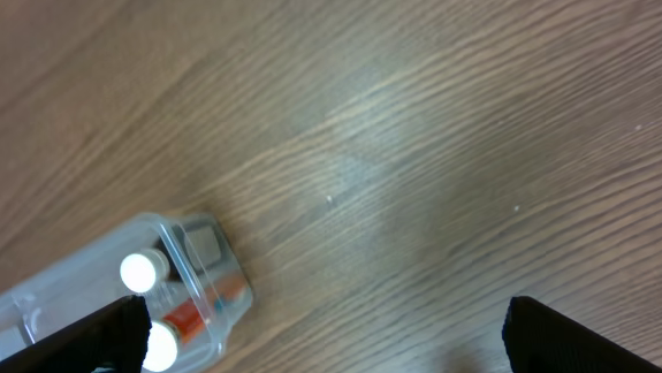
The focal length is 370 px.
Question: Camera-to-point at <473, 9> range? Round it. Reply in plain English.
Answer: In this image, the depth of the point at <473, 9> is roughly 0.33 metres.

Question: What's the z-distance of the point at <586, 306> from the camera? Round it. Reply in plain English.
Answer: The estimated depth of the point at <586, 306> from the camera is 0.33 metres.

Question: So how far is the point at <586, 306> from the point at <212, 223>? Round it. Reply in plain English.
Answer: The Euclidean distance from the point at <586, 306> to the point at <212, 223> measures 0.36 metres.

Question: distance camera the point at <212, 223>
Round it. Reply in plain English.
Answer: From where the picture was taken, the point at <212, 223> is about 0.39 metres away.

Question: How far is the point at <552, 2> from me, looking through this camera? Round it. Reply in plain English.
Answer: The camera is separated from the point at <552, 2> by 0.32 metres.

